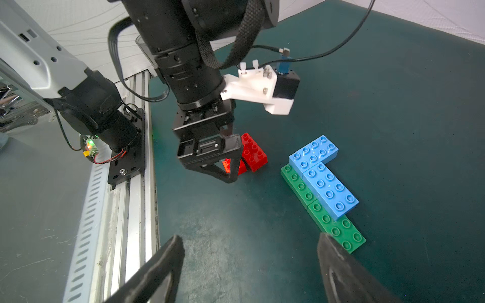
Suppose the picture were reflected as in a mirror. Where would the green brick at (341, 228) sit relative to the gripper, right or left?

left

In standard image coordinates, where y grows downward, which of the green brick at (341, 228) or the green building block at (293, 180) has the smaller y value?

the green building block

If the green brick at (341, 228) were removed, would the number of items to the left of the gripper, from the camera's view, go down?

no

